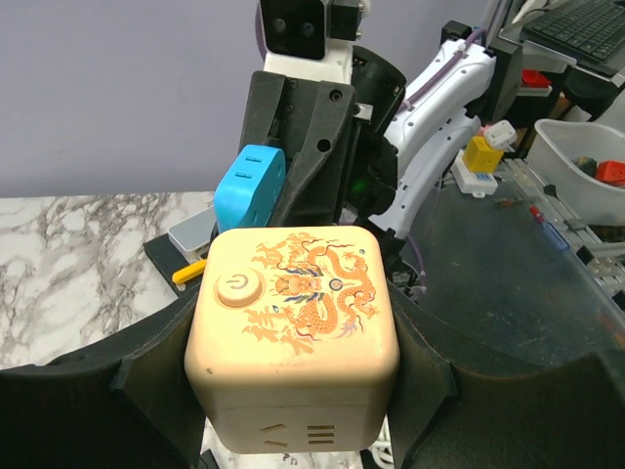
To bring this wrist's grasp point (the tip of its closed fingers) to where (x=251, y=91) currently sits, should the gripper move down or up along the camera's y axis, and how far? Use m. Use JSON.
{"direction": "up", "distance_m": 0.110}

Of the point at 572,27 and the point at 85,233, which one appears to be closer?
the point at 572,27

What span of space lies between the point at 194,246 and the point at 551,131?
1087 mm

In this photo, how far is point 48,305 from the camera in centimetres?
58.0

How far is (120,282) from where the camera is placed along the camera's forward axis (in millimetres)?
622

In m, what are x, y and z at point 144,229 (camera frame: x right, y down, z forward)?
(-0.318, -0.019, 0.706)

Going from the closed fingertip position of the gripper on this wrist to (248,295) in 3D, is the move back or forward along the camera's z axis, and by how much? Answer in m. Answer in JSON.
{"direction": "back", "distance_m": 0.042}

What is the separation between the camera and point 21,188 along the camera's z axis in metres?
0.75

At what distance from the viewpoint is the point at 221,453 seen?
468 mm

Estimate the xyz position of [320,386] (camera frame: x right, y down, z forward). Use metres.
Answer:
(0.001, 0.037, 0.096)

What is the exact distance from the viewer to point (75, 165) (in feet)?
2.42

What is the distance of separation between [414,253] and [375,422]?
2.107 ft

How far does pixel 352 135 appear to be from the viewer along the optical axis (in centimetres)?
25.0

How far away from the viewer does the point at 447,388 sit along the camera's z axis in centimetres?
6.7

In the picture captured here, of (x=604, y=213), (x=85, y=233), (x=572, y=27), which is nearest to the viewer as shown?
(x=572, y=27)

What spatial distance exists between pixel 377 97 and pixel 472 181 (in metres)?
0.63

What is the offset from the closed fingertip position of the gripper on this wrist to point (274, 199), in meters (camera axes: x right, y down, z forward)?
(-0.014, -0.039, 0.046)

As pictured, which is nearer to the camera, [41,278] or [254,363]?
[254,363]

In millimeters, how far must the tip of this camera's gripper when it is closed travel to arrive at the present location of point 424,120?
316

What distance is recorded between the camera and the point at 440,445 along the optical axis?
0.07m

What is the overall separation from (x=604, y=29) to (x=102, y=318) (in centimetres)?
90.4

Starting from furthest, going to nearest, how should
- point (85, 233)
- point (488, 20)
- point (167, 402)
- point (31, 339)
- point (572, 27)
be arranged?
point (85, 233)
point (488, 20)
point (572, 27)
point (31, 339)
point (167, 402)

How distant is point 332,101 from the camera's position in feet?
0.75

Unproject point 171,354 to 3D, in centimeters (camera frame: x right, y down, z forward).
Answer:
(-3.5, 2.8, 9.2)

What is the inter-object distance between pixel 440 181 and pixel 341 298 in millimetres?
848

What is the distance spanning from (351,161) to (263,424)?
185mm

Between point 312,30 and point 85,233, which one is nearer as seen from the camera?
point 312,30
